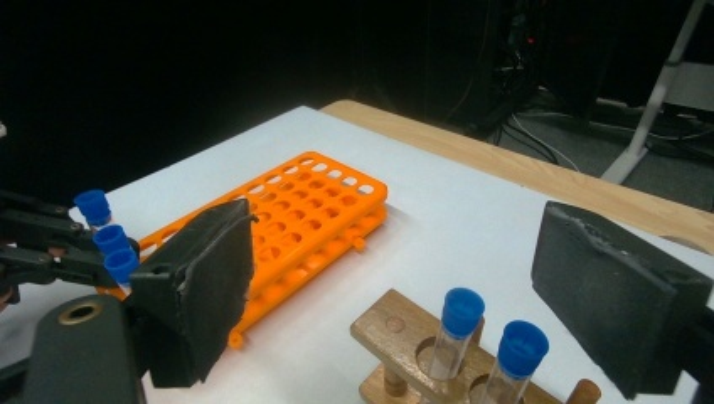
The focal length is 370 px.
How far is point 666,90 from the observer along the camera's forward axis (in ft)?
4.287

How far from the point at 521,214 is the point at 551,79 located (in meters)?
1.779

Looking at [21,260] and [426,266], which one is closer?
[21,260]

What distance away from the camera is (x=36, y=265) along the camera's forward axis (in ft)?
0.739

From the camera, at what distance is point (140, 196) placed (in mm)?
467

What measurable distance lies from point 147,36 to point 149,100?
0.164 m

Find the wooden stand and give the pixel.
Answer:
[404,337]

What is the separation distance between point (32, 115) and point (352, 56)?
1.152 metres

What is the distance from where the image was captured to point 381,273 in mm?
332

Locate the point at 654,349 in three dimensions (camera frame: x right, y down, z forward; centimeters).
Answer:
(5.0, 2.5, 6.1)

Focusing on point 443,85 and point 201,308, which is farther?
point 443,85

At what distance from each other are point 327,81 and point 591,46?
1.079 m

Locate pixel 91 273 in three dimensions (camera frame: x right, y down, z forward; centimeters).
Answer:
(-17.6, 4.8, 24.1)

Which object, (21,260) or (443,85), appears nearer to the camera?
(21,260)

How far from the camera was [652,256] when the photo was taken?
0.065 m

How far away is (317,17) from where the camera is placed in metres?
1.453

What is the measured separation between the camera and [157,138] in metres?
1.053

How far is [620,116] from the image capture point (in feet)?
5.848
